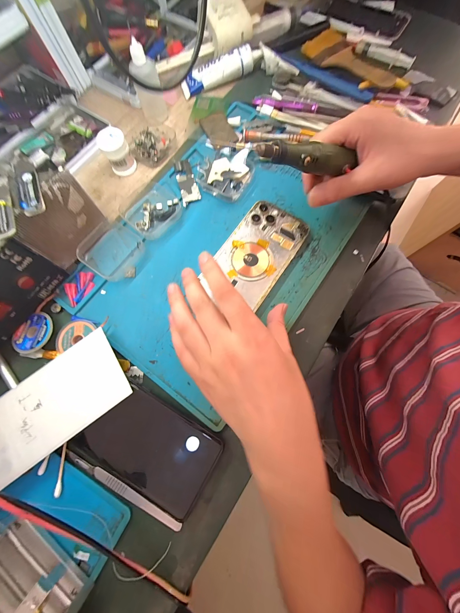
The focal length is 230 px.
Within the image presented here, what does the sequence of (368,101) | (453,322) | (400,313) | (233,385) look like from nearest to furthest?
(233,385), (453,322), (368,101), (400,313)

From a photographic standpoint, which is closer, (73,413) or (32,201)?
(32,201)

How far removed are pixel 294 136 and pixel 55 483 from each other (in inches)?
19.16

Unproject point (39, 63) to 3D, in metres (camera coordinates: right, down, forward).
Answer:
(-0.278, -0.354, 0.333)

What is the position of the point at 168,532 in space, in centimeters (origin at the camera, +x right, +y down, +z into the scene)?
(-5.6, 20.7, 20.8)

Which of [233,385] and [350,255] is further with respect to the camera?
[350,255]

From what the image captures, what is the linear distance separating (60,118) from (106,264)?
0.876 ft

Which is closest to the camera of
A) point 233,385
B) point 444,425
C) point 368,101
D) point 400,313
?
point 233,385

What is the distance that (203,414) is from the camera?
23.3 centimetres

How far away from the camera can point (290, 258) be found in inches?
10.67

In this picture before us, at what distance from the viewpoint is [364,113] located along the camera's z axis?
7.82 inches

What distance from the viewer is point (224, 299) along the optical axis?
18.3 cm

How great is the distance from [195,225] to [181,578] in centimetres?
35.7

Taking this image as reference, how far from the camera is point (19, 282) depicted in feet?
0.725

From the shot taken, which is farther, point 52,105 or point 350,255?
point 52,105

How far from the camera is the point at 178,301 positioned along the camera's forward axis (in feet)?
0.686

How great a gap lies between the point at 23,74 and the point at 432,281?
1468mm

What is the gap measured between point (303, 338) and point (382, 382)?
13.6 cm

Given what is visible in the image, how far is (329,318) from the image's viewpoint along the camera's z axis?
0.853 ft

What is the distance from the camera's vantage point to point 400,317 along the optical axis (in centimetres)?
37.1

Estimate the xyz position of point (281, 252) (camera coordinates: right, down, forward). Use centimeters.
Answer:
(6.1, -6.5, 27.3)

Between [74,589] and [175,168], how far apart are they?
447 millimetres

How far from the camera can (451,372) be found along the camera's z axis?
22.6 centimetres
